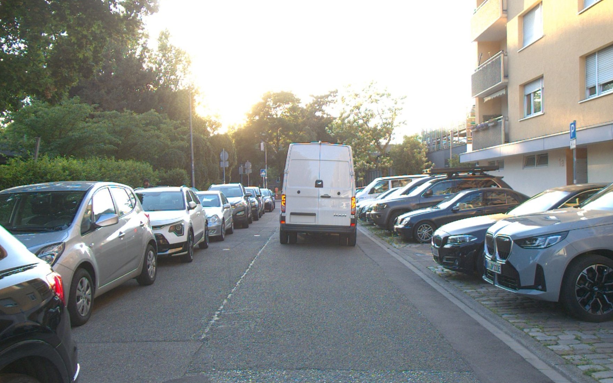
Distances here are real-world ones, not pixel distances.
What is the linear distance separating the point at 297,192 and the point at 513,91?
1422 cm

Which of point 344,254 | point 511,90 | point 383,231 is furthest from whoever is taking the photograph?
point 511,90

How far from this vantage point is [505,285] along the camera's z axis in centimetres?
712

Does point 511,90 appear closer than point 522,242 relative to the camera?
No

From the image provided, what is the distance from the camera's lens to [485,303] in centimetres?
757

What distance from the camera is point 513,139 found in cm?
2428

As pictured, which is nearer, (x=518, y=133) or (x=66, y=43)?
(x=66, y=43)

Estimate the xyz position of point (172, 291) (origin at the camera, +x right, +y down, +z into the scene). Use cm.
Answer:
(-200, 142, 851)

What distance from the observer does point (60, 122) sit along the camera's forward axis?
1015 inches

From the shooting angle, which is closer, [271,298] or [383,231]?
[271,298]

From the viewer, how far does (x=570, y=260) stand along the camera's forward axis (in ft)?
20.7

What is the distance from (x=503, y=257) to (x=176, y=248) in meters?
6.44

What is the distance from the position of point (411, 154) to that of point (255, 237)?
50.1 m

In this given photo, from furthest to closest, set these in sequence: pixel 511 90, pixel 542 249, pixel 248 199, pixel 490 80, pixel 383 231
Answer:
pixel 490 80
pixel 511 90
pixel 248 199
pixel 383 231
pixel 542 249

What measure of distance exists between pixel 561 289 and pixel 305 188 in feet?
27.3

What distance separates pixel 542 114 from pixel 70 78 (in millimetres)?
16410

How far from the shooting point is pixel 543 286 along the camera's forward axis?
639cm

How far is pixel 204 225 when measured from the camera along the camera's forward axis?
1383 cm

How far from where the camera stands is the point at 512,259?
22.6 feet

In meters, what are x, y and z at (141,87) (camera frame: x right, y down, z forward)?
(-14.06, -8.43, 48.34)

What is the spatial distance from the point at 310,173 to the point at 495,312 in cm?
766

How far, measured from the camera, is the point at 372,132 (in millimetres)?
61737

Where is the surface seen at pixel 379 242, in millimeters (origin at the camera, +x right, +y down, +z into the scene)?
(2127, 1413, 16470)
